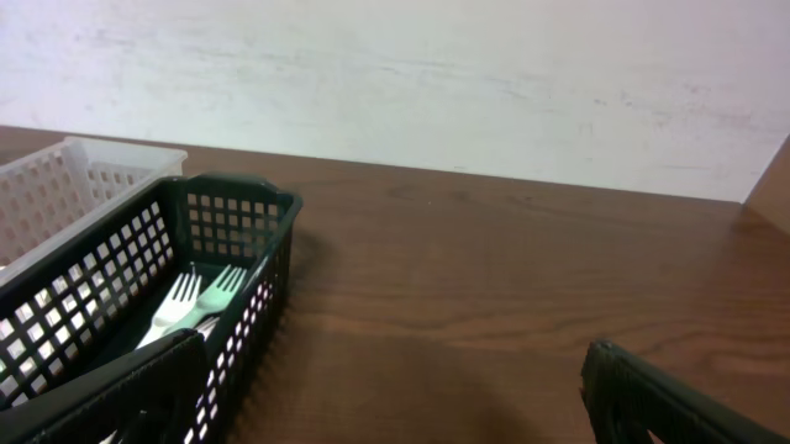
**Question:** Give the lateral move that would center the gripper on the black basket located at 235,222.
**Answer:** 0.141 m left

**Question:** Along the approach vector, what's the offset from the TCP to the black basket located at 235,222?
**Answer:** 0.250 m

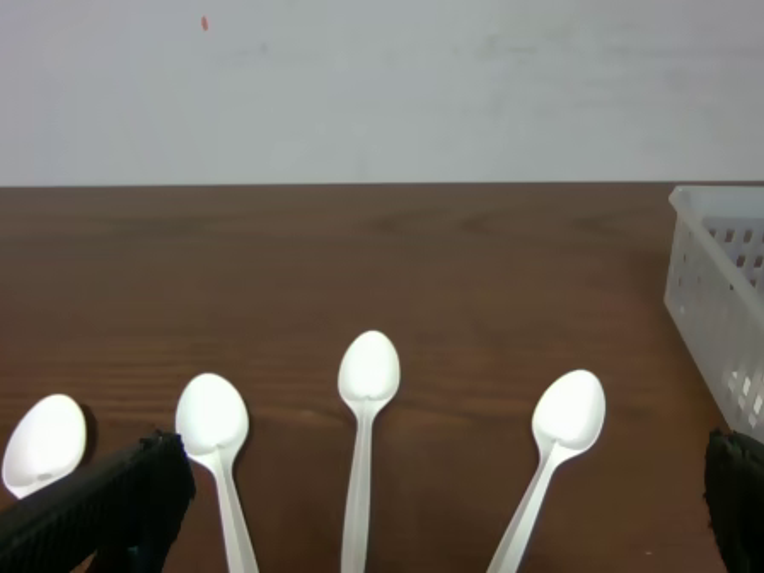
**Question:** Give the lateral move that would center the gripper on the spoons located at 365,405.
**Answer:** 0.043 m left

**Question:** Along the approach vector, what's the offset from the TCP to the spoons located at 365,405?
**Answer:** 0.183 m

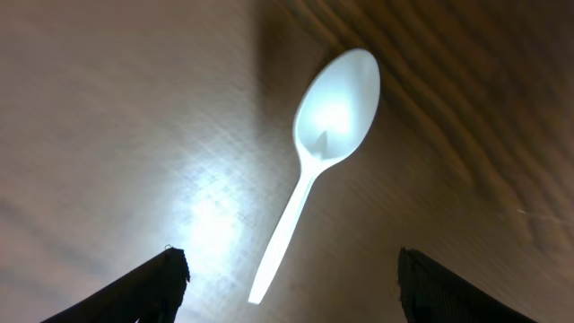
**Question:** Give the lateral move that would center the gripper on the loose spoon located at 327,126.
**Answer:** 0.021 m right

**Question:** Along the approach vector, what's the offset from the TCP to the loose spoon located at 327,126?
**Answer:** 0.078 m

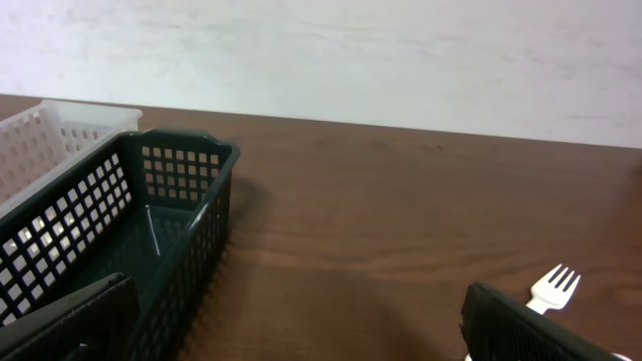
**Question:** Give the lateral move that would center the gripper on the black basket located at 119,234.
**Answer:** 0.181 m left

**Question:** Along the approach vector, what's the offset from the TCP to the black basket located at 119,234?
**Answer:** 0.220 m

